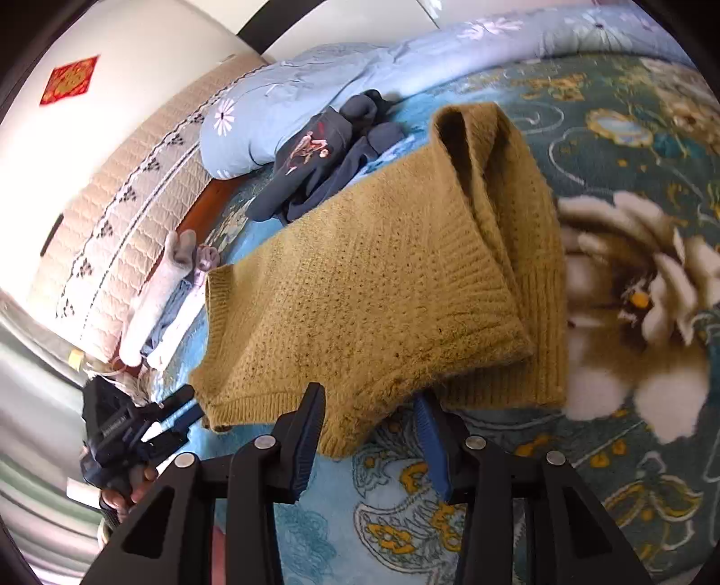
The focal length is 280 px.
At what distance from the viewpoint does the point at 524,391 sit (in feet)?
0.36

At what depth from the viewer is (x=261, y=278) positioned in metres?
0.32

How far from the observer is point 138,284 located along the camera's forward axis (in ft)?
2.44

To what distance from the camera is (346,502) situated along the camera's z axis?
0.16 meters

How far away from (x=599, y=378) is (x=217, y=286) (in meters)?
0.43

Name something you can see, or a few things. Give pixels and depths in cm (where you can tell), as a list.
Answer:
- crumpled dark navy garment (323, 158): 34.2 cm
- pale blue flowered duvet (293, 99): 61.9 cm
- quilted headboard (126, 225)

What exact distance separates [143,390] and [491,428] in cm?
85.9

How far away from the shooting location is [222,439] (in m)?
0.27

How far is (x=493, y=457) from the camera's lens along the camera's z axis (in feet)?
0.22

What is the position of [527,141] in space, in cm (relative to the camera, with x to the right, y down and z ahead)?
(16.4, -17.8, 20.2)

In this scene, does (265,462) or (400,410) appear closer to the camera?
(265,462)

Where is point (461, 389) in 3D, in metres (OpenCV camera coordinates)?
(0.049, 0.035, 0.131)

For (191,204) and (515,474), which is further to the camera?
(191,204)

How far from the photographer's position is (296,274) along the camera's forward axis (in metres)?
0.27

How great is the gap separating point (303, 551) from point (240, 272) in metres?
0.35

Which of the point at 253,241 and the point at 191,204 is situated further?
the point at 191,204

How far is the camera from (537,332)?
115 mm
